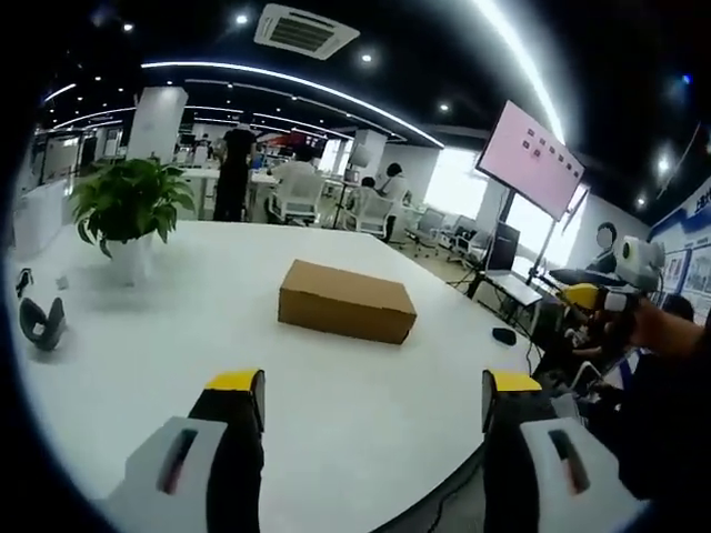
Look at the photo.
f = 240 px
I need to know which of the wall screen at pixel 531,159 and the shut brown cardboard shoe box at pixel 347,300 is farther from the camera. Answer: The wall screen.
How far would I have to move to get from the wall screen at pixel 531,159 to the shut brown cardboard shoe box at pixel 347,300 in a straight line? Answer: 95.9 centimetres.
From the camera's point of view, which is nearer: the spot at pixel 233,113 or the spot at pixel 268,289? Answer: The spot at pixel 268,289.
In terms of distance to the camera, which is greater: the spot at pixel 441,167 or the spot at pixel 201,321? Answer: The spot at pixel 441,167.
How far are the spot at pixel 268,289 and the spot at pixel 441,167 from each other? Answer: 572.0 centimetres.
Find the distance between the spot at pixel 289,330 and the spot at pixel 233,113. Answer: 679.2 centimetres.
